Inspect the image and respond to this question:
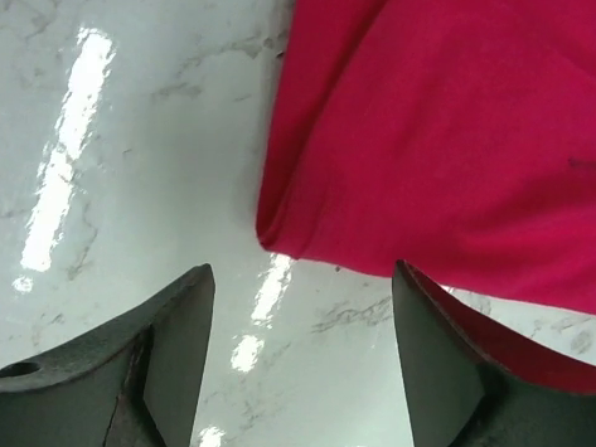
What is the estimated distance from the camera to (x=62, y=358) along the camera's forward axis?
8.1 cm

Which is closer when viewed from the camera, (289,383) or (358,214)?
(358,214)

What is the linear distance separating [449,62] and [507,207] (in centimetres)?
6.6

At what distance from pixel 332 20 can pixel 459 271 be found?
0.367ft

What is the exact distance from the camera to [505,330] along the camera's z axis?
0.307ft

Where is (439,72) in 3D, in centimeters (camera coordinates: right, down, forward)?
(4.9, -5.3, 17.1)

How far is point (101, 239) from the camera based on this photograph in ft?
0.58

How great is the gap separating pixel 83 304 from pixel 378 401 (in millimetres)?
134

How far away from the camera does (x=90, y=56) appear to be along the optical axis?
15.7 cm

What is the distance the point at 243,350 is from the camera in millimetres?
202

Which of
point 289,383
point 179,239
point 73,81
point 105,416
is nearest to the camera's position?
point 105,416

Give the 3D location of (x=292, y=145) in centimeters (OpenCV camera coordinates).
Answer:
(-0.2, -2.8, 17.5)

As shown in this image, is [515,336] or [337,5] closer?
[515,336]

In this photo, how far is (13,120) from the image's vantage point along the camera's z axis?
0.517ft

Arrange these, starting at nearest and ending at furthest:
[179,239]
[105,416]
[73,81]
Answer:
[105,416] → [73,81] → [179,239]

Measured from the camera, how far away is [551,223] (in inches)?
8.03

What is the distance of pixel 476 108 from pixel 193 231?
11.4 cm

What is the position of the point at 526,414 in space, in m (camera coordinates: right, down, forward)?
(0.028, 0.024, 0.061)

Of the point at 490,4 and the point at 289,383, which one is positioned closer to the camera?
the point at 490,4

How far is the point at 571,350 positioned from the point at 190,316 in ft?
0.68

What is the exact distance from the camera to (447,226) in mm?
196

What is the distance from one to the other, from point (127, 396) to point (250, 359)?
0.12m

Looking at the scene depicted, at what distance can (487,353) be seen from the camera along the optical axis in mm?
82
